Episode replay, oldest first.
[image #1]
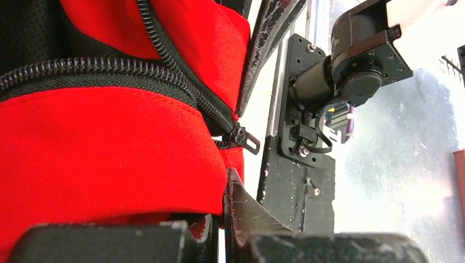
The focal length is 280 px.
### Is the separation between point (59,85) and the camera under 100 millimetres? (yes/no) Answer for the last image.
Yes

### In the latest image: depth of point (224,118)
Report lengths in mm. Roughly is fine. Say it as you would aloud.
One hundred twenty-six millimetres

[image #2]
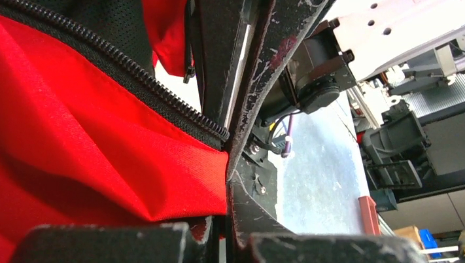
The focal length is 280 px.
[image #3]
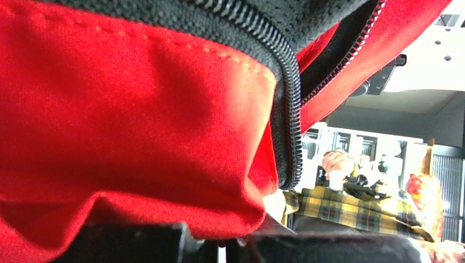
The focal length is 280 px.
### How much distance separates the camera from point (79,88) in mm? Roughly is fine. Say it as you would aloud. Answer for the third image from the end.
Seventy-seven millimetres

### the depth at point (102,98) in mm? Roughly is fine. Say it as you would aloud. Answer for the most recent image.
Sixty-seven millimetres

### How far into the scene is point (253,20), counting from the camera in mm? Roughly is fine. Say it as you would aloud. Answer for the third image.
Sixty-six millimetres

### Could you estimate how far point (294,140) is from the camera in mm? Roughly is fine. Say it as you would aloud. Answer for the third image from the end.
Three hundred sixty-two millimetres

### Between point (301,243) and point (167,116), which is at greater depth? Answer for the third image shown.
Point (167,116)

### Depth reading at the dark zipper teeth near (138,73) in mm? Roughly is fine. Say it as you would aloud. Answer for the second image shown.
Eighty-two millimetres

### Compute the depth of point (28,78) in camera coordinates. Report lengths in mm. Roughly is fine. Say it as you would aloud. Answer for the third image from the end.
Seventy-six millimetres

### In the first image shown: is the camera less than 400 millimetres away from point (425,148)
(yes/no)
No

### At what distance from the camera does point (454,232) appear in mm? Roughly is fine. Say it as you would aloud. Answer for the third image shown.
Three thousand four hundred forty-one millimetres

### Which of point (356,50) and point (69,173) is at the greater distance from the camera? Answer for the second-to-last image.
Point (356,50)

